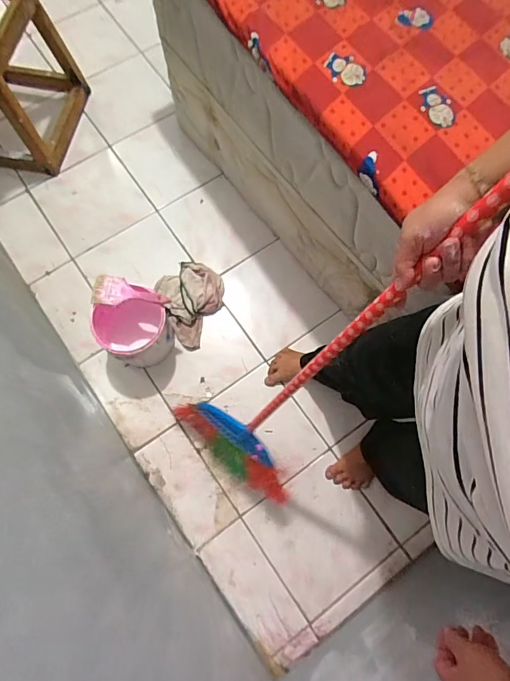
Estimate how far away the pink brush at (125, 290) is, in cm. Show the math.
Edges: (92, 293), (169, 300)
Actual size parallel to the image plane: about 18.4 cm
Size in pixels = sqrt((169 - 92)^2 + (300 - 293)^2) = 77 px
Focal length: about 400 px
Depth = focal length * actual size / size in pixels = 400 * 18.4 / 77 = 95.6 cm
